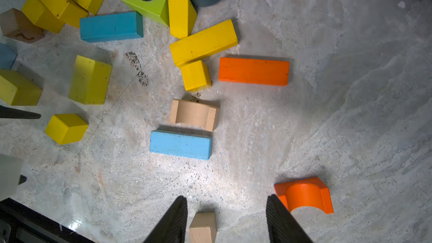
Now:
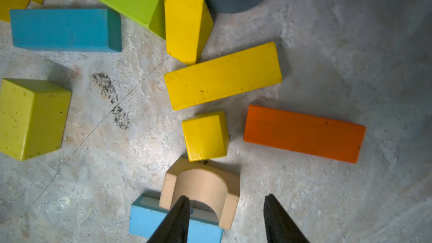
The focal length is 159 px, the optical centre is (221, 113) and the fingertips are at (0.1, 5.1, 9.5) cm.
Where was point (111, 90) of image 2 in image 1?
[137, 61]
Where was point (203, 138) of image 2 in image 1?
[193, 76]
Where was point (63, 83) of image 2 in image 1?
[107, 60]
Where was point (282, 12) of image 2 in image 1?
[236, 3]
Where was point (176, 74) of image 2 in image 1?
[176, 44]
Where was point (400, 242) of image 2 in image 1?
[329, 141]
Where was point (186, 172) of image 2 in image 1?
[184, 102]
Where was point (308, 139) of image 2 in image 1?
[256, 73]
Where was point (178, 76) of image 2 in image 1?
[177, 45]
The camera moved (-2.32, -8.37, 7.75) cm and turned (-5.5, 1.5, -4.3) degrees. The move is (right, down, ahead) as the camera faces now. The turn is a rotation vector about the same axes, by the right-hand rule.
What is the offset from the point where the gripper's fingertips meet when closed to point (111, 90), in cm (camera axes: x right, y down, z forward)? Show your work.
Match in image 1: (137, 61)
Lens distortion: small, but non-square pixels can throw off triangulation
Depth ≈ 14.9 cm
Right of the camera = (x - centre x) * depth / focal length = (111 - 221) * 14.9 / 159 = -10.3 cm
Down from the camera = (y - centre y) * depth / focal length = (90 - 113) * 14.9 / 159 = -2.2 cm
From the fingertips = (right, down, depth) - fingertips = (-10.3, -2.2, 14.9) - (0.1, 5.1, 9.5) = (-10.4, -7.3, 5.4) cm
Between the fingers? no
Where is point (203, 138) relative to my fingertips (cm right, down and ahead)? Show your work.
Match in image 1: (193, 76)
Lens distortion: small
Without the rotation = (193, 76) rotated by (5.5, -1.5, 4.3) degrees = (191, 57)
Shift in y = 57 - 138 = -81 px
Pixels from centre = 57 - 113 = -56 px
Depth = (focal length * move down - pixels from centre * move ahead) / shift = (159 * (-8.37) - (-56) * 7.75) / (-81) = (-1330.83 - (-434)) / (-81) = -896.83 / (-81) = 11.1 cm
Right of the camera ≈ -1.2 cm
Down from the camera ≈ 1.6 cm
From the fingertips = (right, down, depth) - fingertips = (-1.2, 1.6, 11.1) - (0.1, 5.1, 9.5) = (-1.3, -3.5, 1.6) cm
Between the fingers? no
